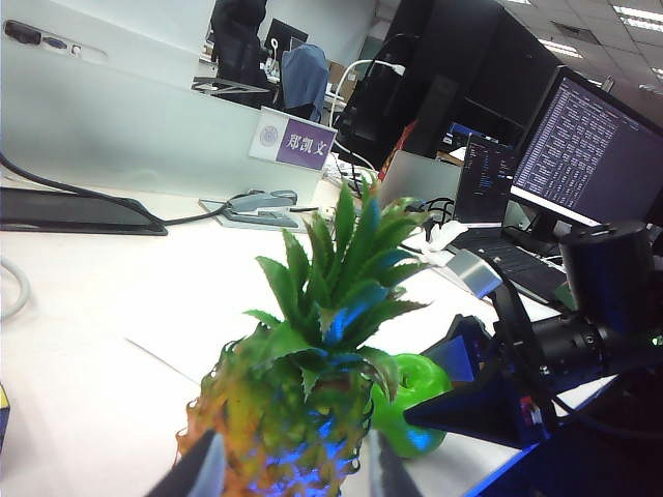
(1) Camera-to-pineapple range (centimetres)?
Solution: Seen from the camera, the pineapple lies at a depth of 23.1 cm.
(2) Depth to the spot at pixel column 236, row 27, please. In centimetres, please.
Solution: Seen from the camera, the spot at pixel column 236, row 27 lies at a depth of 231.7 cm.
